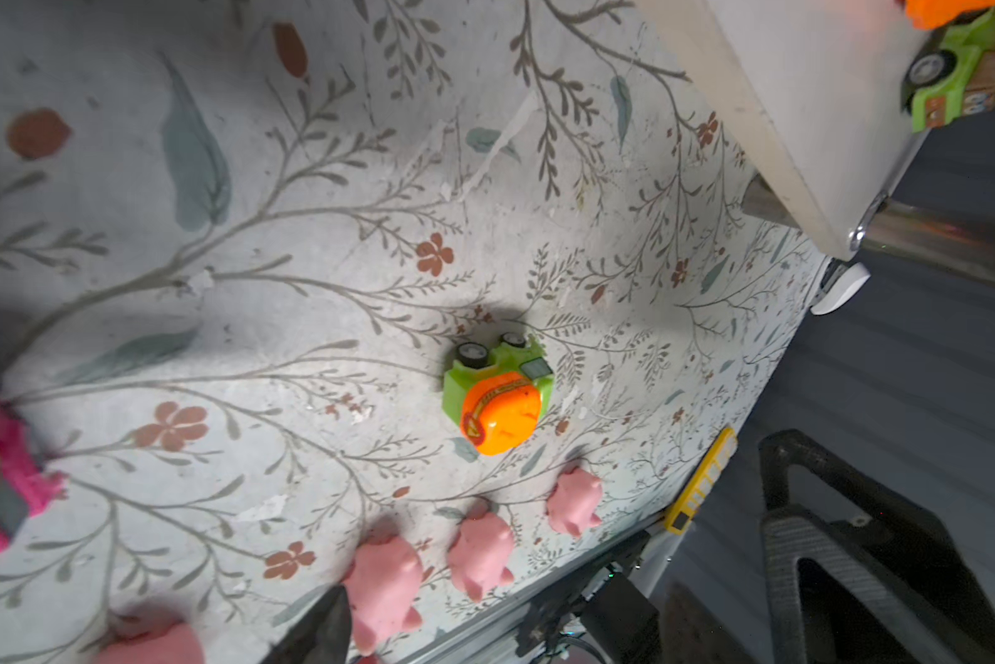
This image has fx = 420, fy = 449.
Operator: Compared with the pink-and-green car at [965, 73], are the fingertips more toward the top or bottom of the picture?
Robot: Bottom.
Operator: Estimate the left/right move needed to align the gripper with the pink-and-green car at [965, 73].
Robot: Right: 173 millimeters.
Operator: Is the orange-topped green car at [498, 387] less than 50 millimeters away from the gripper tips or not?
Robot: No.
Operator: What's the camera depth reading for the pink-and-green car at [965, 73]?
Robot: Roughly 156 millimeters.
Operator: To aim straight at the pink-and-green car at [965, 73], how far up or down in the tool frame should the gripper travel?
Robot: Up: 109 millimeters.
